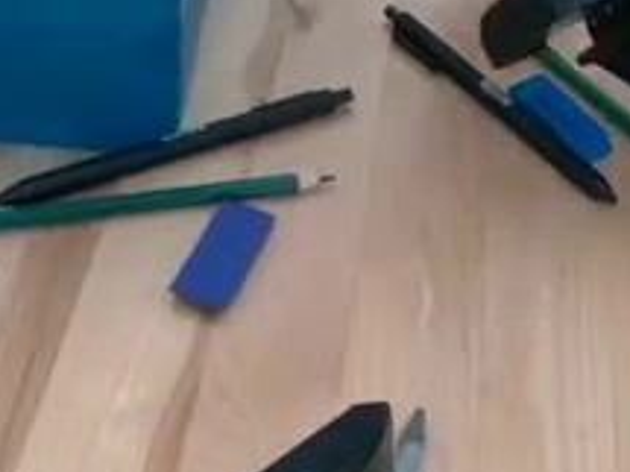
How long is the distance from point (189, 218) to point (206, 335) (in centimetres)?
5.4

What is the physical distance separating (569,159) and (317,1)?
0.148 meters

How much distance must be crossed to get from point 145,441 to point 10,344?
59 millimetres

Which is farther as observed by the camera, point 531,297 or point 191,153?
point 191,153

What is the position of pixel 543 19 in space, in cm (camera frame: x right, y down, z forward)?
(7.7, -7.2, 31.1)

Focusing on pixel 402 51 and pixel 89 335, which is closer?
pixel 89 335

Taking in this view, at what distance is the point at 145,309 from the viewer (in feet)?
1.115

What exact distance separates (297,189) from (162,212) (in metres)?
0.051

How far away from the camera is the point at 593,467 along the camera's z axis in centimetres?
30.0

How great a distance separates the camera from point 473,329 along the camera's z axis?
33.6 centimetres

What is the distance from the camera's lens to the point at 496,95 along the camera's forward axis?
406 mm

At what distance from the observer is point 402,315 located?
0.339 meters

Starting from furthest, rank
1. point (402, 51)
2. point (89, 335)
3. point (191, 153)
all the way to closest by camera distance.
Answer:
point (402, 51), point (191, 153), point (89, 335)

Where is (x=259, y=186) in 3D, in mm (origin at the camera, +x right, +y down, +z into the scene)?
(-20, -19, 372)

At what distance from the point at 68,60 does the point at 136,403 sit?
12.4 centimetres

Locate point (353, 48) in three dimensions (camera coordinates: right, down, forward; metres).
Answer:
(0.019, -0.084, 0.434)

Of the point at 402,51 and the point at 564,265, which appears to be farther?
the point at 402,51

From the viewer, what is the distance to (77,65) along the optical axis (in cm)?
35.4

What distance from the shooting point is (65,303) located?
13.44 inches

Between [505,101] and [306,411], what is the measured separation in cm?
17.0

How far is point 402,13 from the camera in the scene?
0.441 meters

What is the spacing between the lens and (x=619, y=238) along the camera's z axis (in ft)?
1.196

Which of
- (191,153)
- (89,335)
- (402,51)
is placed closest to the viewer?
(89,335)
